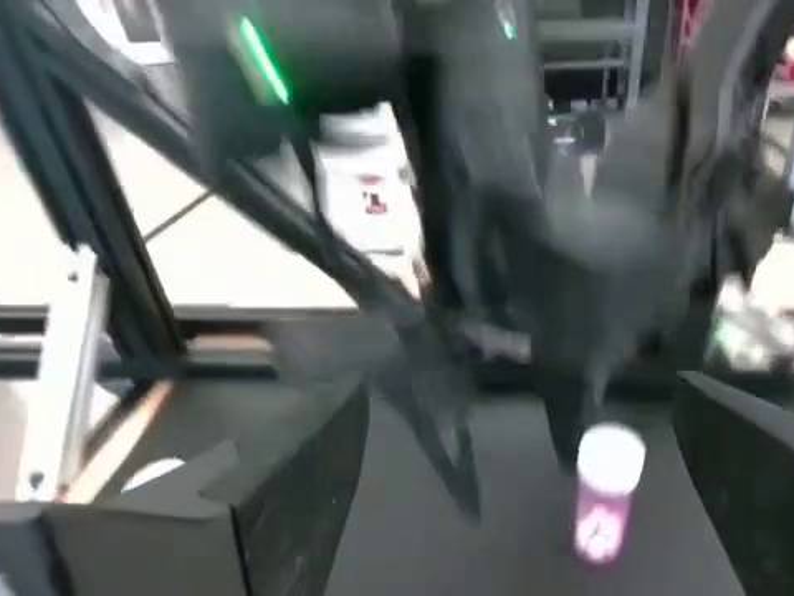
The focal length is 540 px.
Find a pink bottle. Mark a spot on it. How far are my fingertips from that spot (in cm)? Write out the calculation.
Where the fingertips would meet: pixel (519, 392), depth ≈ 10.9 cm
Pink bottle: pixel (609, 464), depth ≈ 22.2 cm
Ahead = object depth − fingertip depth = 22.2 − 10.9 = 11.3 cm
Right of the fingertips ≈ 4.9 cm
Down from the fingertips ≈ 5.0 cm
Distance = √(ahead² + right² + down²) = √(11.3² + 4.9² + 5.0²) = 13.3 cm
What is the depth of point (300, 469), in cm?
7.3
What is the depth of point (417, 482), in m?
0.290
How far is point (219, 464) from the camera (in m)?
0.066
